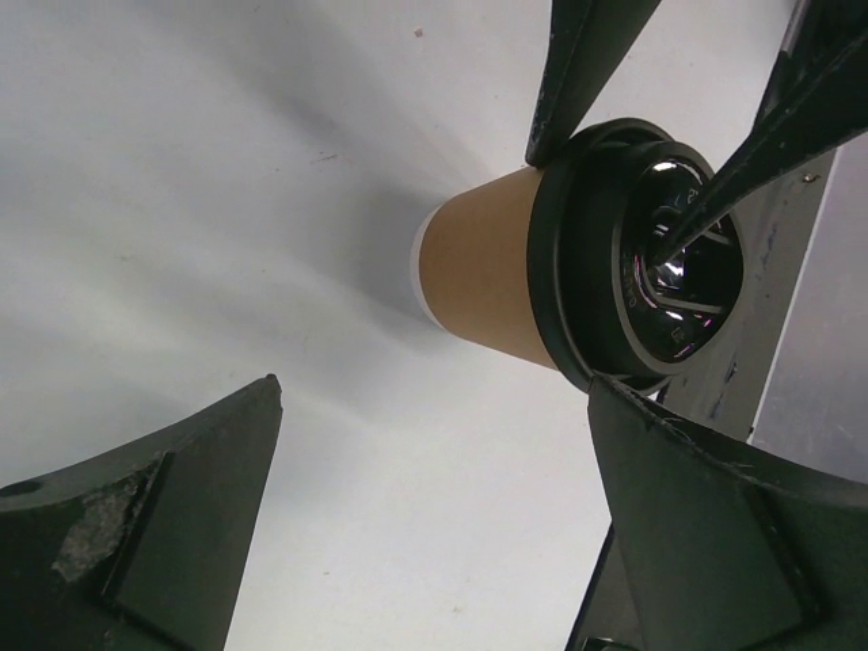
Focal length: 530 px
Advance the TCP 7 cm along its approach direction: would it remain short of the lid at pixel (665,259)? Answer yes or no. -> no
What's the horizontal offset of the lid at pixel (665,259) from the tool tip in this view, in centimeters? -> right by 7.1 cm
how far from the lidded cup at pixel (482,278) are the gripper tips right now
In centimeters, please. -> about 5.4 cm
